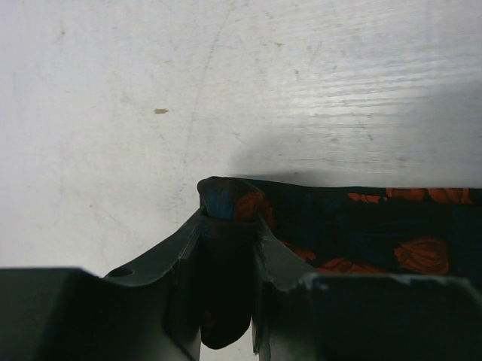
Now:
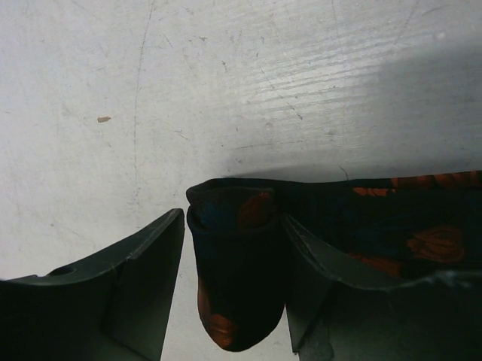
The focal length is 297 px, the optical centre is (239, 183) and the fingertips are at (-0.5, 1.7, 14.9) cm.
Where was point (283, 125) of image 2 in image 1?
[350, 144]
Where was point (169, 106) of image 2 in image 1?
[231, 107]
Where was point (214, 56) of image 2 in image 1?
[287, 64]
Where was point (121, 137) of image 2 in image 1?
[176, 131]
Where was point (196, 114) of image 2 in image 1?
[258, 119]
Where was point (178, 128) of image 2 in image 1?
[237, 130]
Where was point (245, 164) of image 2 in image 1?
[301, 177]
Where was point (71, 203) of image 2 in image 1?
[114, 188]
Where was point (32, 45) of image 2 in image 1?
[103, 31]
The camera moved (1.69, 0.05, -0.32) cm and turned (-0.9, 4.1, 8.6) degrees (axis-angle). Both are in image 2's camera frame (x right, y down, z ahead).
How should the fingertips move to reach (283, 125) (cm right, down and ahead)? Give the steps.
Same point in image 1: (350, 144)
Lens distortion: small
With the camera's turn undone = (350, 144) rotated by (0.9, -4.1, -8.6) degrees = (319, 126)
Shift in x = 319 - 283 = 36 px
Pixels from centre = 319 - 239 = 80 px
Depth = (focal length × move right - pixels from centre × move ahead) / shift = (297 × 1.69 - 80 × (-0.32)) / 36 = (501.93 - (-25.6)) / 36 = 527.53 / 36 = 14.7 cm
Right of the camera = (x - centre x) × depth / focal length = (283 - 239) × 14.7 / 297 = 2.2 cm
Down from the camera = (y - centre y) × depth / focal length = (125 - 183) × 14.7 / 297 = -2.9 cm
Offset = (right, down, depth) - fingertips = (2.2, -2.9, 14.7) - (-0.5, 1.7, 14.9) = (2.7, -4.6, -0.2) cm
If I closed now, would that point be between the fingertips? no
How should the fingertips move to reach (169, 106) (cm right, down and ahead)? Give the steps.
Same point in image 1: (231, 107)
Lens distortion: small
With the camera's turn undone = (231, 107) rotated by (0.9, -4.1, -8.6) degrees = (198, 105)
Shift in x = 198 - 169 = 29 px
Pixels from centre = 198 - 239 = -41 px
Depth = (focal length × move right - pixels from centre × move ahead) / shift = (297 × 1.69 - (-41) × (-0.32)) / 29 = (501.93 - 13.12) / 29 = 488.81 / 29 = 16.9 cm
Right of the camera = (x - centre x) × depth / focal length = (169 - 239) × 16.9 / 297 = -4.0 cm
Down from the camera = (y - centre y) × depth / focal length = (106 - 183) × 16.9 / 297 = -4.4 cm
Offset = (right, down, depth) - fingertips = (-4.0, -4.4, 16.9) - (-0.5, 1.7, 14.9) = (-3.5, -6.1, 2.0) cm
If I closed now, would that point be between the fingertips? no
